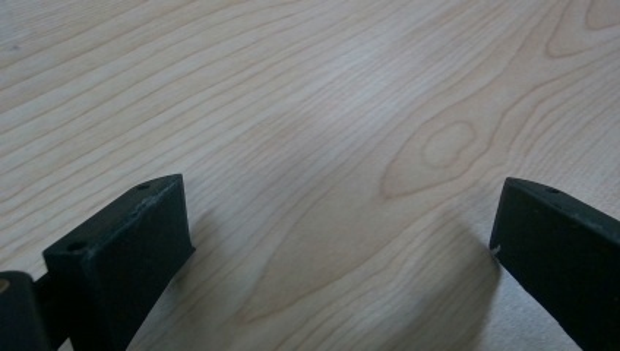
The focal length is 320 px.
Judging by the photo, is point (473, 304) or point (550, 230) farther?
point (473, 304)

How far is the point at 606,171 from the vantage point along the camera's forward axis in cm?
11.0

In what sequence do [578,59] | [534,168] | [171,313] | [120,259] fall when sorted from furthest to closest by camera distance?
[578,59]
[534,168]
[171,313]
[120,259]

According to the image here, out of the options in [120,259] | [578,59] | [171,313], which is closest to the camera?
[120,259]

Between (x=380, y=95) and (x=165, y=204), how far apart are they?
0.09 meters

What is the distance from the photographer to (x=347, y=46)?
0.13 meters

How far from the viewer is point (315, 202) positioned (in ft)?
0.34

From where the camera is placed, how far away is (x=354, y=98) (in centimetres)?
12.1

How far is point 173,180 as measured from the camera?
0.262 feet

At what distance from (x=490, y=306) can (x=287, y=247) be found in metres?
0.06

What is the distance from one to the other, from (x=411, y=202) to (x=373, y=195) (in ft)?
0.04

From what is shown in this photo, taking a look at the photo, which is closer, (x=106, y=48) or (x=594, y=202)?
(x=594, y=202)

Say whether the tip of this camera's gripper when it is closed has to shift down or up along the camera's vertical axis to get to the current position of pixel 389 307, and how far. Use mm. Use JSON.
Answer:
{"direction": "down", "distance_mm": 30}

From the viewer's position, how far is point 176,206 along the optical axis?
7.9 cm

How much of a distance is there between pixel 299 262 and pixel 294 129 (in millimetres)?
47

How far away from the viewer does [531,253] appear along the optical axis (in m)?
0.07

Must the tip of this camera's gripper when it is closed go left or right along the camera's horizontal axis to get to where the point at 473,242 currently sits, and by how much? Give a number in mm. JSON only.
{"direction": "right", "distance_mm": 41}

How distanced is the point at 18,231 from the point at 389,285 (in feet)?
0.38

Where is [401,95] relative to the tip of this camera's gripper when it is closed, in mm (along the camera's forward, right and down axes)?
(8, 25, -38)

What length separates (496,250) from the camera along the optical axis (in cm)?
9.5

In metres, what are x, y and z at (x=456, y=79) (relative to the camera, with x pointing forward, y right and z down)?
(0.125, 0.058, -0.038)

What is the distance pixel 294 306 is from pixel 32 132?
4.34 inches

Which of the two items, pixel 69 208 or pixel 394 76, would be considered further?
pixel 394 76

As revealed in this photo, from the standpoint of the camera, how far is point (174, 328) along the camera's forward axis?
88 mm

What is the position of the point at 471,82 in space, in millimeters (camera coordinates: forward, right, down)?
(125, 64, -37)

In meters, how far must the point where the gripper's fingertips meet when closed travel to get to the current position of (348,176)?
0.01

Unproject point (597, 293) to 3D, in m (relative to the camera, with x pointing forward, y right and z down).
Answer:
(0.060, 0.055, 0.022)
